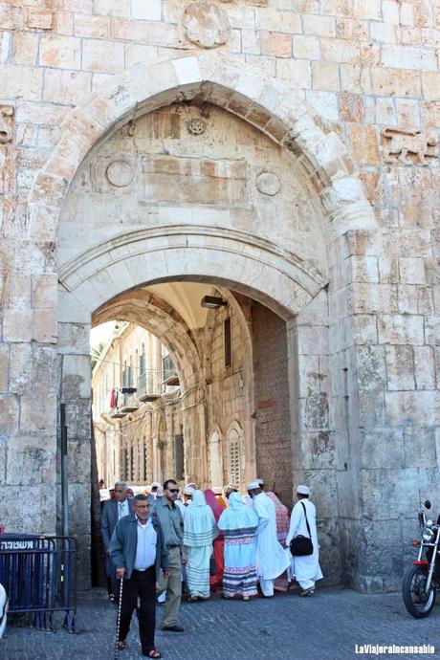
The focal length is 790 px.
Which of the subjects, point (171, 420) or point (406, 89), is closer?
point (406, 89)

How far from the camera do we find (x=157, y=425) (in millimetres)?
25281

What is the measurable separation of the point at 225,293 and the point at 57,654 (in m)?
8.58

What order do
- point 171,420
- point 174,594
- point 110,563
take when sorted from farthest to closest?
1. point 171,420
2. point 110,563
3. point 174,594

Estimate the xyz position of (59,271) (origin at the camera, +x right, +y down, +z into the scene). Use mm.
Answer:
(-1855, -681, 9156)

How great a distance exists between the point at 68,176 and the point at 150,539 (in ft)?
14.9

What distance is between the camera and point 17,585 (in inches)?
268

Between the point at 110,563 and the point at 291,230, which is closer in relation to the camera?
the point at 110,563

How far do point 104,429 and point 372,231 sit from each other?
3039cm

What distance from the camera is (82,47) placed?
30.5 ft

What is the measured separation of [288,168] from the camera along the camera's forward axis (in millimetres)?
10367

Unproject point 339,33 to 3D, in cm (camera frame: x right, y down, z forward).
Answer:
(153, -380, 1016)

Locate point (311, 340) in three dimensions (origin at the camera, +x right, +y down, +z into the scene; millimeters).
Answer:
(1158, 127, 10023)

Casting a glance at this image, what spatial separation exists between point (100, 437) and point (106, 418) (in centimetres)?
360

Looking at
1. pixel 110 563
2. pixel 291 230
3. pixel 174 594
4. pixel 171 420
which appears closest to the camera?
pixel 174 594

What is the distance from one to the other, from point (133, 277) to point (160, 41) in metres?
2.87

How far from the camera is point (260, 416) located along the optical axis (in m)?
12.5

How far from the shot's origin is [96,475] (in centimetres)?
955

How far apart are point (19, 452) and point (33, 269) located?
6.47ft

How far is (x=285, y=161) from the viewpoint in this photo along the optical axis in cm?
1034

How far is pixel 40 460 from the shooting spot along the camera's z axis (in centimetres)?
818

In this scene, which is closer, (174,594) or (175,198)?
(174,594)

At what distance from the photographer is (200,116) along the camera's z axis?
400 inches
